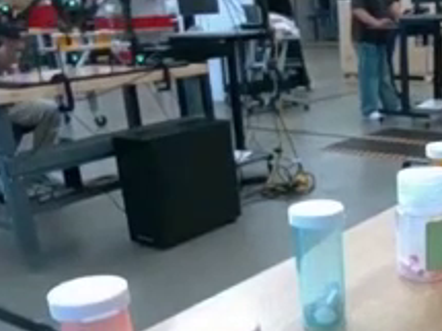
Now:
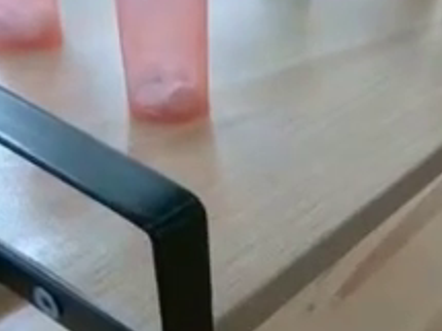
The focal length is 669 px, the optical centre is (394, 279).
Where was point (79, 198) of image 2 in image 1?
out of view
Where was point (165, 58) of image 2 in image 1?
out of view
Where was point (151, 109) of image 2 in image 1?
out of view
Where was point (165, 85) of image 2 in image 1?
out of view
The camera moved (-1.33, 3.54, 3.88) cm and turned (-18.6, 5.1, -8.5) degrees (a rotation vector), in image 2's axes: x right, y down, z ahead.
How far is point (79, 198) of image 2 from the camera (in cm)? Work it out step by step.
Same point in image 1: out of view, so can't triangulate
Depth: about 15.8 cm
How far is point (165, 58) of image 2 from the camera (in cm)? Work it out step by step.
Same point in image 1: out of view, so can't triangulate
Depth: about 18.1 cm
